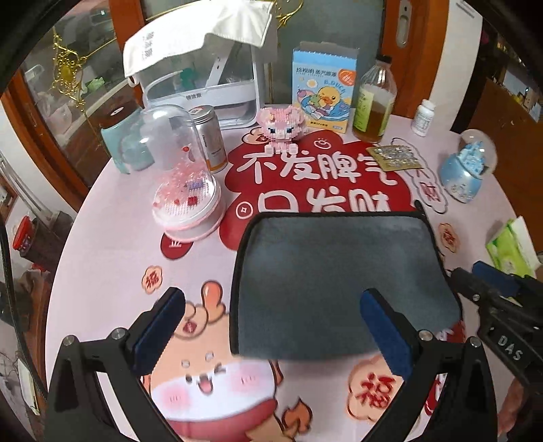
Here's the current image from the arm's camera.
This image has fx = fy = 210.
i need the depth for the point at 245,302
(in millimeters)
Depth: 215 millimeters.
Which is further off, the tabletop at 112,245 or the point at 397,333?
The farther one is the tabletop at 112,245.
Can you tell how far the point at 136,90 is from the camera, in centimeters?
I'd estimate 35.0 centimeters.
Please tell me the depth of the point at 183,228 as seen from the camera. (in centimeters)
Somewhere near 25.1 centimeters.
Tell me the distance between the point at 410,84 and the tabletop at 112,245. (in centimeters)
About 81.8 centimeters, straight-line.
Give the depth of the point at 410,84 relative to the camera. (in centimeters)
38.8 centimeters, roughly.
